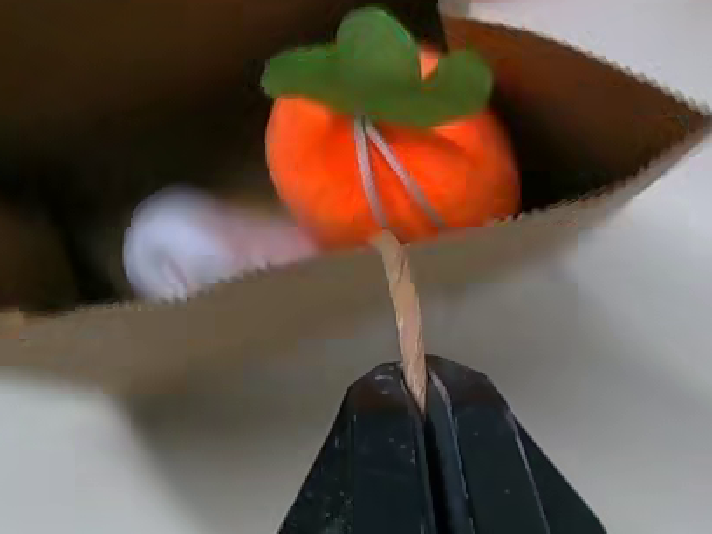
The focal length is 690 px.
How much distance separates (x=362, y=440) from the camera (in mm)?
71

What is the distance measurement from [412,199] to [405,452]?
13.4 centimetres

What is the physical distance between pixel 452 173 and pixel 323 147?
0.04 meters

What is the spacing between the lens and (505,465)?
6.7cm

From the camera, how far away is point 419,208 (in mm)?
198

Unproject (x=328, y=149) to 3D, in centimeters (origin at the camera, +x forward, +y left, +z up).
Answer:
(20.0, 0.8, 3.3)

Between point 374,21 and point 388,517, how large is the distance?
0.464 ft

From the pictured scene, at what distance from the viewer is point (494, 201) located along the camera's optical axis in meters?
0.20

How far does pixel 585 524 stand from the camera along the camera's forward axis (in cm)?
6.3

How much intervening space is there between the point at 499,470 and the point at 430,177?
13.8 cm

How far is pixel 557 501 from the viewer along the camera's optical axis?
0.07 m

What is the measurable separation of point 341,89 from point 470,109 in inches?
1.44

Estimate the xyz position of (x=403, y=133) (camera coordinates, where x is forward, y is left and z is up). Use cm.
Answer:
(19.5, -1.3, 3.7)

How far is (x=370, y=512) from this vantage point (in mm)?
62

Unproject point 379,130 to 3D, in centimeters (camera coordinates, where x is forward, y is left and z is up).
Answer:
(19.4, -0.7, 3.8)

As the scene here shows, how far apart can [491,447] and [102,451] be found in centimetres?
23.6

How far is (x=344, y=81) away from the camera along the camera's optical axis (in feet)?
0.60

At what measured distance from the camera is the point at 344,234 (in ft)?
0.67
